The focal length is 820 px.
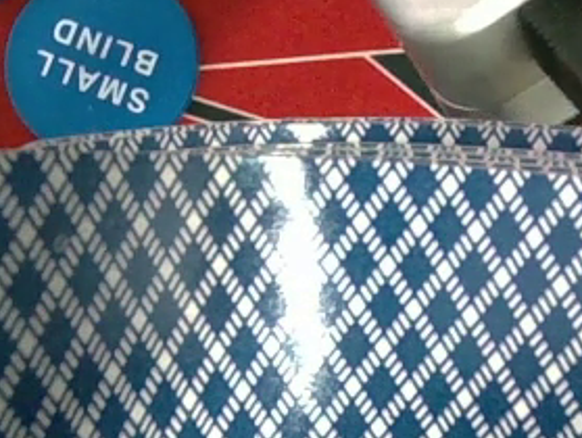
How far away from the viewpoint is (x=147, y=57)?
207 millimetres

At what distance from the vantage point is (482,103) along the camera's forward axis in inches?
3.00

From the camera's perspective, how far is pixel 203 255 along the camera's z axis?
5.3cm

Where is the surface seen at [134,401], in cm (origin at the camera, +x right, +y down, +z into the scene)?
(-1.0, 1.2, 5.3)

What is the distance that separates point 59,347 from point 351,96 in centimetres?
16.1

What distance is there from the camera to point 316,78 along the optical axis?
20.7 cm

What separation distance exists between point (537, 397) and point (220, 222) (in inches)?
0.93

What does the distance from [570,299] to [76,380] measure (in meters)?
0.032

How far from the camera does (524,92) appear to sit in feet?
0.247

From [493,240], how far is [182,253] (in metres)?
0.020

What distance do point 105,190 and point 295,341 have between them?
0.015m

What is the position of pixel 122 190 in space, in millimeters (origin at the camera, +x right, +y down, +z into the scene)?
(-11, -2, 53)

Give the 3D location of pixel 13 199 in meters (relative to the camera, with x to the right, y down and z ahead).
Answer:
(-0.017, -0.001, 0.051)

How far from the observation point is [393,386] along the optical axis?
53 mm

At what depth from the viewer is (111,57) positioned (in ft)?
0.680

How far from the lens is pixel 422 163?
54 millimetres

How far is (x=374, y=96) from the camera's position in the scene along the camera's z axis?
0.673ft
